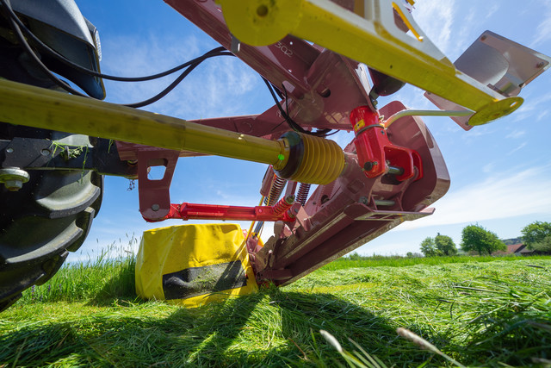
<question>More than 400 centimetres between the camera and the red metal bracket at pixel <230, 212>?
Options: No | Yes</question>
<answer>No</answer>
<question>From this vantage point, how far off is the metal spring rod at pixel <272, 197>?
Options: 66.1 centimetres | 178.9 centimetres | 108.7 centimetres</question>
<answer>178.9 centimetres</answer>
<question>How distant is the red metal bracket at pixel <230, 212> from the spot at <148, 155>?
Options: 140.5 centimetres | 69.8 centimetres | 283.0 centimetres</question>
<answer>69.8 centimetres</answer>
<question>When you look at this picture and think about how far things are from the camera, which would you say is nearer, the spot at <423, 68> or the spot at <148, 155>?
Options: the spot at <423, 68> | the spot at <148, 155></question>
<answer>the spot at <423, 68></answer>
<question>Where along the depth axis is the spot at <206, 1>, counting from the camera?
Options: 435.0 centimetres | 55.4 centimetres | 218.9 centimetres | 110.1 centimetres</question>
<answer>110.1 centimetres</answer>
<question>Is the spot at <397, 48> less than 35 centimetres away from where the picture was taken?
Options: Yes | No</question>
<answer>No</answer>
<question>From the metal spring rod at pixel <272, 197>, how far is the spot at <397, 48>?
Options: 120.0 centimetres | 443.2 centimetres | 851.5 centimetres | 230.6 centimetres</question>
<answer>120.0 centimetres</answer>
